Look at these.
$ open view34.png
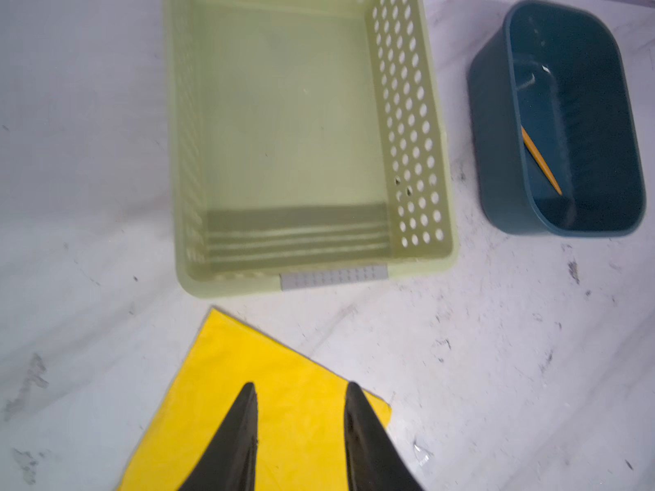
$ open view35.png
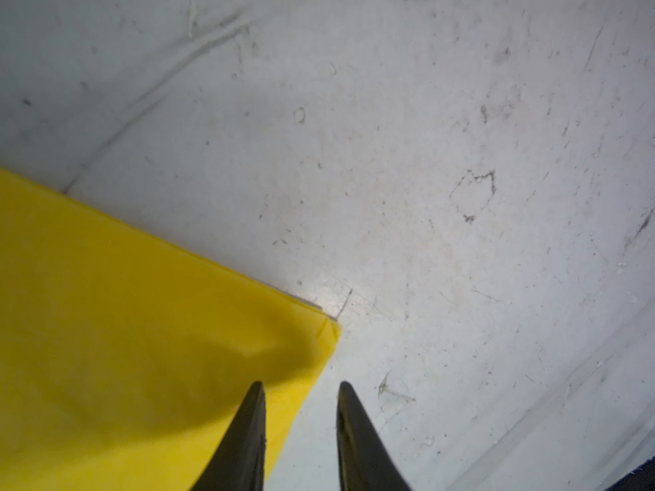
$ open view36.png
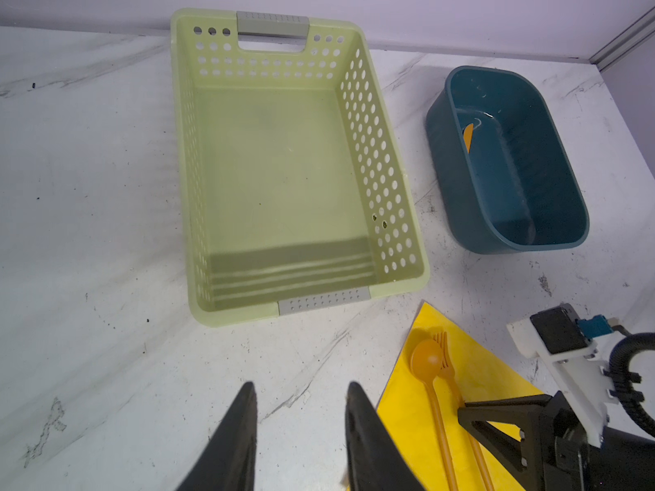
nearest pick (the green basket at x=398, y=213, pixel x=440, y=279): green basket at x=398, y=213
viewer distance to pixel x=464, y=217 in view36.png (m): 0.355
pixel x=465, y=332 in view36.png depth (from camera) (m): 0.353
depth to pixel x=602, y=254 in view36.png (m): 0.461
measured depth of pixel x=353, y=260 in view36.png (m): 0.331
